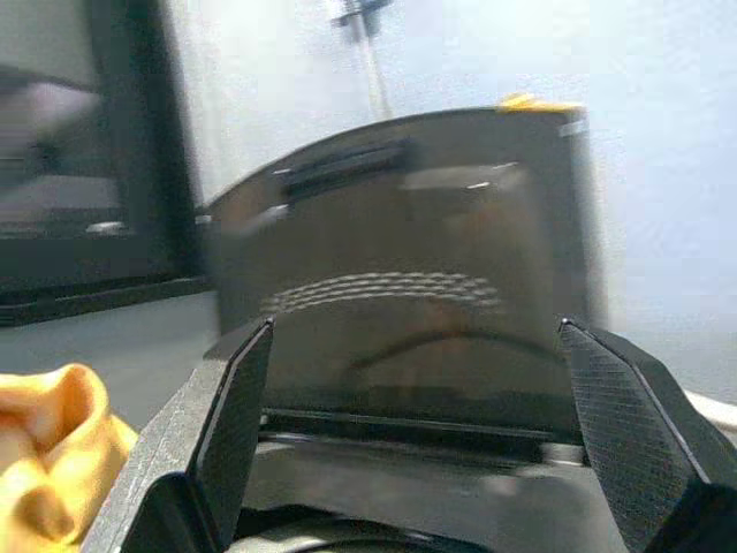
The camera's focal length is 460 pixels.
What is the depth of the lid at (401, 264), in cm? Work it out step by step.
Actual size: about 28.7 cm
Edge pixels: (401, 119), (401, 417)
Size in pixels = 417 - 119 = 298 px
Depth = focal length * actual size / size in pixels = 460 * 28.7 / 298 = 44.3 cm
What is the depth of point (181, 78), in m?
0.736
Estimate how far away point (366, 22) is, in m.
0.599
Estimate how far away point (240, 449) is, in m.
0.085
